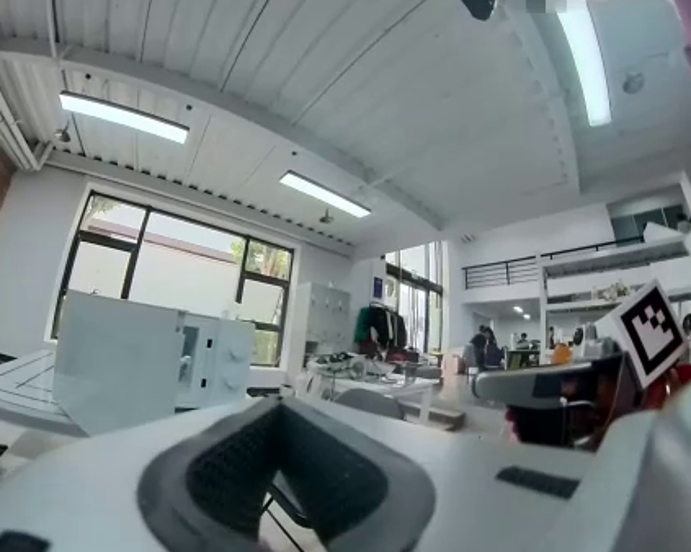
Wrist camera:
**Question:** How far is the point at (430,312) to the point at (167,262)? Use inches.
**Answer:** About 229.1 inches.

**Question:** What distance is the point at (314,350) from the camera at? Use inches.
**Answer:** Roughly 143.6 inches from the viewpoint.

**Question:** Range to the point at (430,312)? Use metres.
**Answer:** Estimated at 6.244 metres.

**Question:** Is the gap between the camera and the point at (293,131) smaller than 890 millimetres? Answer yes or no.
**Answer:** no

